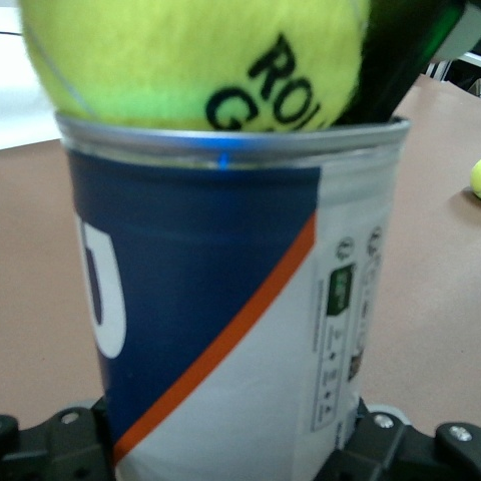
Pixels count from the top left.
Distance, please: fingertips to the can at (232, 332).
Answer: It measures 4.1 inches.
